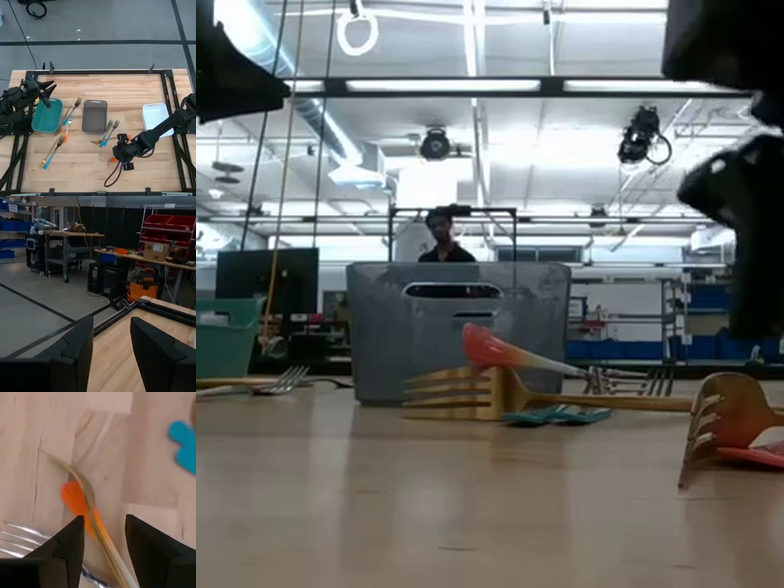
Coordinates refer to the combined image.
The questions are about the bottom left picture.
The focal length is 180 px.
What is the gold fork at pixel (88, 494)'s position relative to the fingertips, in the tool frame? No need to be exact.
Answer: 1 centimeter to the left, then 0 centimeters up, then 4 centimeters forward
From fingertips to the orange handle at pixel (75, 498), what's the distance? No need to be exact.
Answer: 4 centimeters
